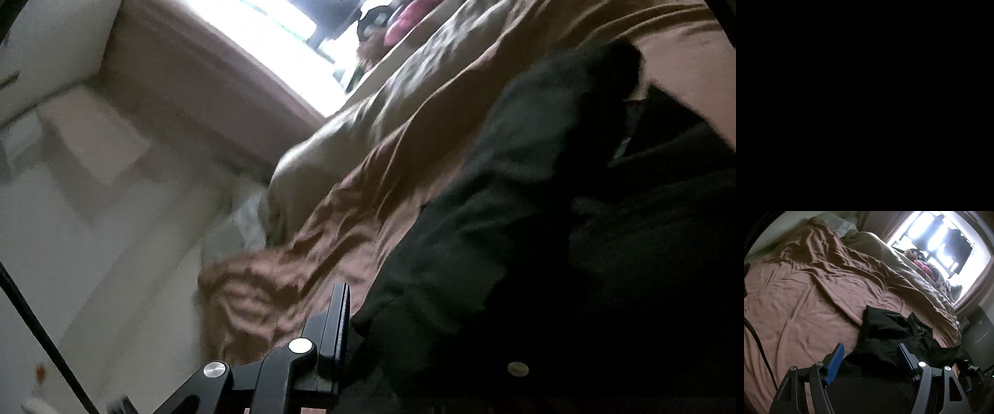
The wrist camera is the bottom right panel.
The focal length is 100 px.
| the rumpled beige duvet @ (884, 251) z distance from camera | 66 centimeters |
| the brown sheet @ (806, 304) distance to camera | 22 centimeters |
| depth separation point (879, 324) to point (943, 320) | 30 centimeters |
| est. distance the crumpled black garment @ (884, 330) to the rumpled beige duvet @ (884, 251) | 72 centimeters |
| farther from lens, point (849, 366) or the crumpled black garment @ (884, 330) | the crumpled black garment @ (884, 330) |
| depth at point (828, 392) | 12 centimeters |
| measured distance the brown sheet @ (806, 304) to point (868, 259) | 51 centimeters |
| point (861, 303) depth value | 34 centimeters |
